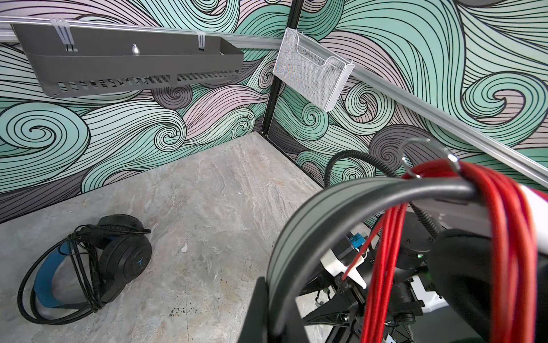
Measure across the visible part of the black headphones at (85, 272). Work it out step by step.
True size ≈ 17.4 cm
Edge pixels: (61, 240), (108, 302)
Apparent size = √((108 - 61)² + (302 - 240)²) = 78 px
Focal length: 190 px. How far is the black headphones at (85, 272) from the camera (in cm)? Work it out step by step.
Depth = focal length × true size / apparent size = 190 × 17.4 / 78 = 42.4 cm
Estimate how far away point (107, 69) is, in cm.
33.2
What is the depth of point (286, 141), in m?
0.97
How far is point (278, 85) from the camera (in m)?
0.88
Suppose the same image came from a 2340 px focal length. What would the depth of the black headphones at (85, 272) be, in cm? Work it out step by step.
Depth = focal length × true size / apparent size = 2340 × 17.4 / 78 = 522.0 cm
